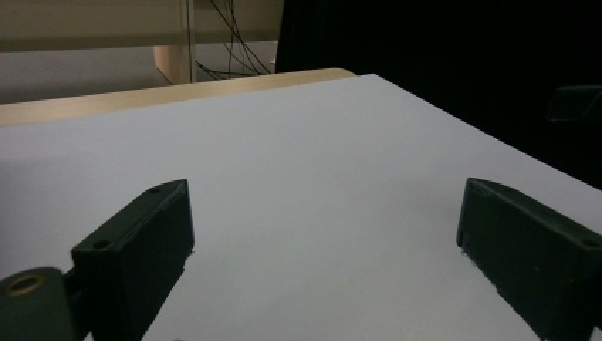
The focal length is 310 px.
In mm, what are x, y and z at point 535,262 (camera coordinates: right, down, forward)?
(48, 19, 62)

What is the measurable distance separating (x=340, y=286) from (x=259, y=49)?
2.292 m

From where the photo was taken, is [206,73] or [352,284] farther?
[206,73]

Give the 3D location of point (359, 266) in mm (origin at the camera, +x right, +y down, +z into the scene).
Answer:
(50, 81, 261)

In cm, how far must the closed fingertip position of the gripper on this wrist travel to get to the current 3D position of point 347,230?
18.8

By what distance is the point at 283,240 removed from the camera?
0.270m

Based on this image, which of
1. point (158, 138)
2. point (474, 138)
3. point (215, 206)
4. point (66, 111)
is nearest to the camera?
point (215, 206)

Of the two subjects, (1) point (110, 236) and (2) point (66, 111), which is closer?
(1) point (110, 236)

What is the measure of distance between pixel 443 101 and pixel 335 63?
61.0 centimetres

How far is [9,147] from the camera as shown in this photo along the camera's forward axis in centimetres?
30.5

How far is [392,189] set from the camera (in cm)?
35.4

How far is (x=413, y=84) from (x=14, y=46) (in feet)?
5.502

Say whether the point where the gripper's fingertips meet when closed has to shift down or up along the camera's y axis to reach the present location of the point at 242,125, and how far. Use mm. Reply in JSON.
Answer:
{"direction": "up", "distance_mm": 67}

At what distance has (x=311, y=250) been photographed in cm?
26.6

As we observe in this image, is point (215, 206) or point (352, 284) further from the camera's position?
point (215, 206)

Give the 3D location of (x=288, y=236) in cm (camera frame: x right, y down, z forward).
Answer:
(-1.1, 5.9, 27.5)

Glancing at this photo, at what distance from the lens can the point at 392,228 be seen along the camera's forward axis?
30.4cm

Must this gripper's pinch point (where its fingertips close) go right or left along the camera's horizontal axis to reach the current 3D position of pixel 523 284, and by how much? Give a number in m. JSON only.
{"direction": "right", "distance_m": 0.038}

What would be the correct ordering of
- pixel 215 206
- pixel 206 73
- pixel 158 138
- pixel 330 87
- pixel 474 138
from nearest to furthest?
pixel 215 206
pixel 158 138
pixel 474 138
pixel 330 87
pixel 206 73

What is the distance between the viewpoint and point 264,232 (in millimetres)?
274

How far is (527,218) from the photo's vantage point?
0.212ft

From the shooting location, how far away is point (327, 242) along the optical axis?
276mm

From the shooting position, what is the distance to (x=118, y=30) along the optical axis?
146.9cm

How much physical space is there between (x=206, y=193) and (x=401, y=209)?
20.2cm

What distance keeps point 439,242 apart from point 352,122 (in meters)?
0.229

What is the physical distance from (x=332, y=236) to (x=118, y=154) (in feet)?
0.784

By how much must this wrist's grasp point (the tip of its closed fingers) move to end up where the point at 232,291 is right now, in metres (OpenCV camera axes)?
(-0.060, 0.081, 0.111)
